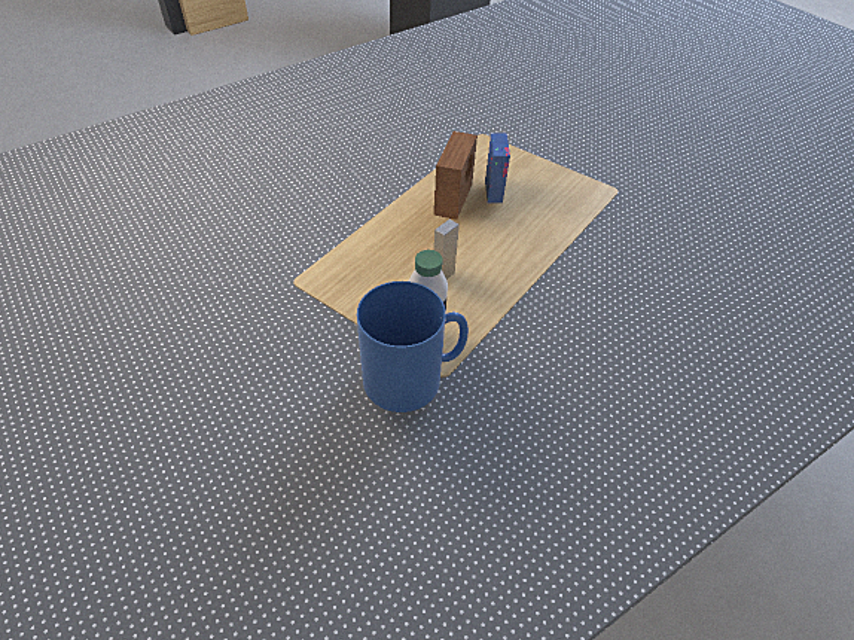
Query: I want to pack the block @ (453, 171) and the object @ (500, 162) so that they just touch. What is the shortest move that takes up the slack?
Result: approx. 2.1cm
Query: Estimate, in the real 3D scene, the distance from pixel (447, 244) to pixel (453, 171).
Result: approx. 13.5cm
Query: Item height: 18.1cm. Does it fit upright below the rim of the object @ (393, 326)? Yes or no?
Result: no
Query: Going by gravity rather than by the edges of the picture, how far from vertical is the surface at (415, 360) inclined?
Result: approx. 0°
